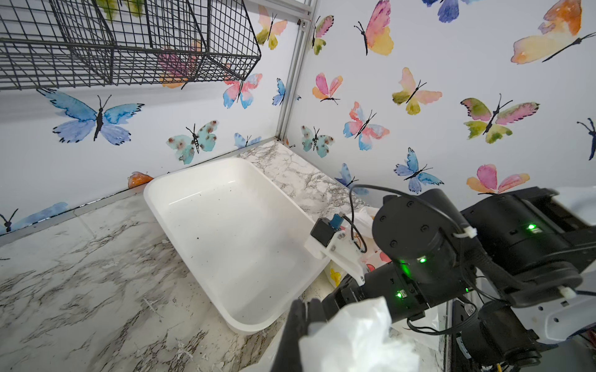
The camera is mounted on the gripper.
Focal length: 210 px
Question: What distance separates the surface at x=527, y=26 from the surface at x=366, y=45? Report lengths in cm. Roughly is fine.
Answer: 35 cm

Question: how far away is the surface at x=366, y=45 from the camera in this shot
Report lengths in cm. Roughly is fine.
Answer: 62 cm

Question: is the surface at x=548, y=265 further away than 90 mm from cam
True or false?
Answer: true

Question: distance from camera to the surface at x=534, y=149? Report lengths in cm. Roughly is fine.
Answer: 52 cm

